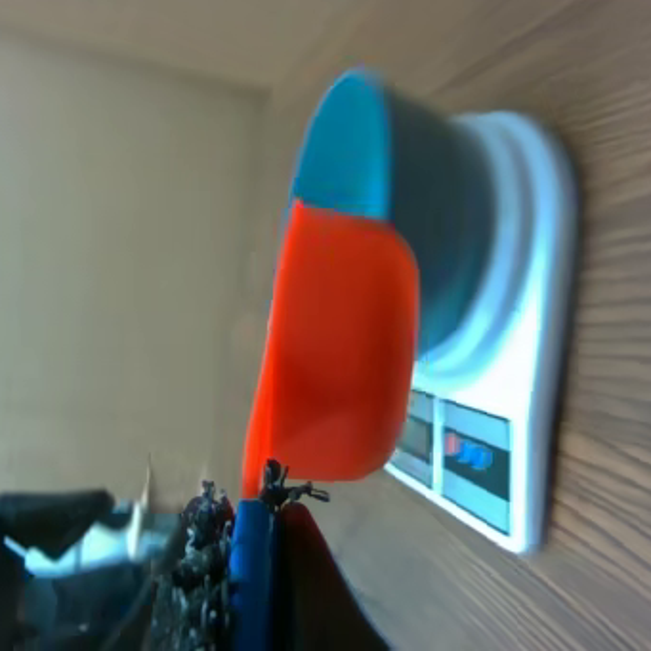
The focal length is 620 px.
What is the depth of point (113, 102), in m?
1.009
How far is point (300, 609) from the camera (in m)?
0.061
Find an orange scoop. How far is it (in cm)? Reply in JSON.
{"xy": [321, 377], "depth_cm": 12.3}
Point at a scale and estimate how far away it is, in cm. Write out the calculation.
Position in the image: (474, 447)
Edges: (461, 520), (519, 115)
Apparent size = √((519 - 461)² + (520 - 115)²) = 409 px
Physical size ≈ 21.3 cm
Distance = focal length × physical size / apparent size = 620 × 21.3 / 409 = 32.3 cm
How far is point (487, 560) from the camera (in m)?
0.325
